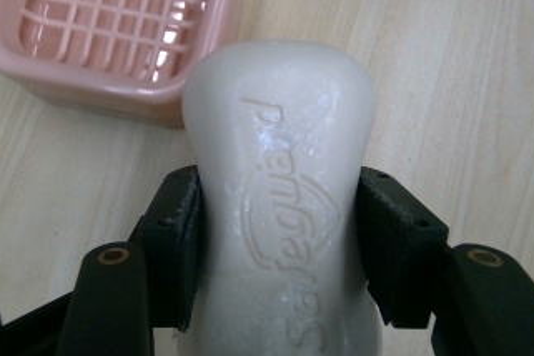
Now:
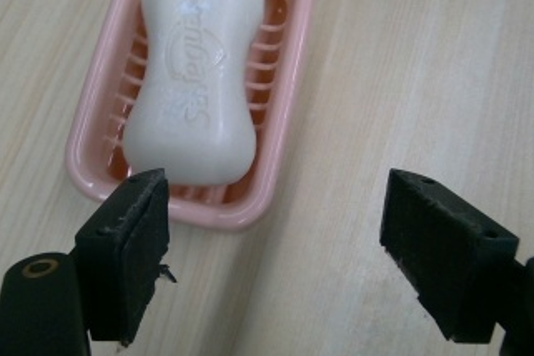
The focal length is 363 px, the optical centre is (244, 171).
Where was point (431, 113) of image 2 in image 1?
out of view
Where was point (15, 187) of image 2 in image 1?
out of view
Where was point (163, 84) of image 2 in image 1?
moved
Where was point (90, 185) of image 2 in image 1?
[1, 56]
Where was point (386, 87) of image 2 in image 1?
out of view
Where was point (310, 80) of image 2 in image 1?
out of view
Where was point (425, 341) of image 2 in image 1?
hidden
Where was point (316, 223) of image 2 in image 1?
hidden
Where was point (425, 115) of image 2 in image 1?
out of view
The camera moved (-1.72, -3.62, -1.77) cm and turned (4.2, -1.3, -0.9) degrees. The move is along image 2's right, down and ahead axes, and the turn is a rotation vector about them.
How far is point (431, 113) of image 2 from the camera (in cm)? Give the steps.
Match in image 1: out of view, so can't triangulate
Depth ≈ 17.7 cm
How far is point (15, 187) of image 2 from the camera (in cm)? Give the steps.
Match in image 1: out of view, so can't triangulate
Depth ≈ 17.3 cm
